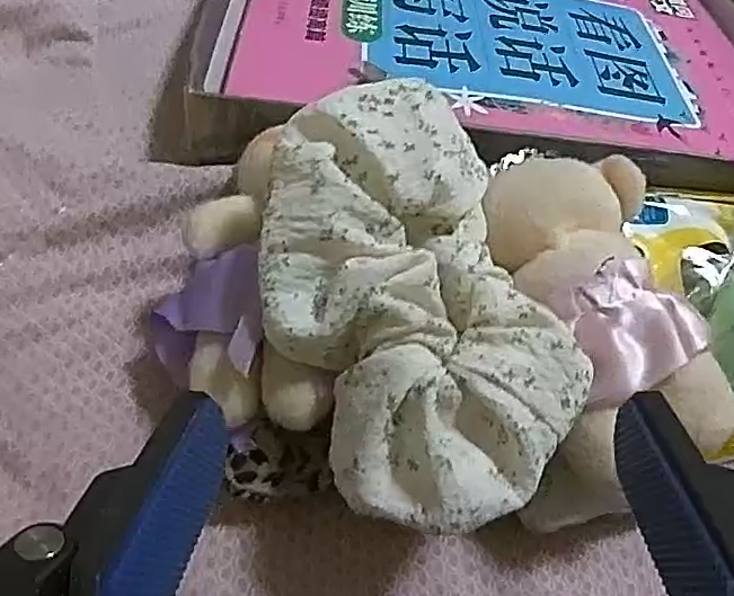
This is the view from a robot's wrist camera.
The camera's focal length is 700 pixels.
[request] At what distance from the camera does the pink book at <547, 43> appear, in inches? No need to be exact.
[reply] roughly 13 inches
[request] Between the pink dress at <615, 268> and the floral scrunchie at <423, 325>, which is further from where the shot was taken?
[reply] the pink dress
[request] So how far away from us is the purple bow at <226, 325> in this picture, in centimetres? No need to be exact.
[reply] roughly 17 centimetres
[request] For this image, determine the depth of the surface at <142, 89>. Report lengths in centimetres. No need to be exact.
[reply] roughly 28 centimetres
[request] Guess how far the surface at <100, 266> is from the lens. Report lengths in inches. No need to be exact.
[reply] roughly 9 inches
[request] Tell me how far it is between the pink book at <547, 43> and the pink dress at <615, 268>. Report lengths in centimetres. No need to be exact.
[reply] roughly 20 centimetres
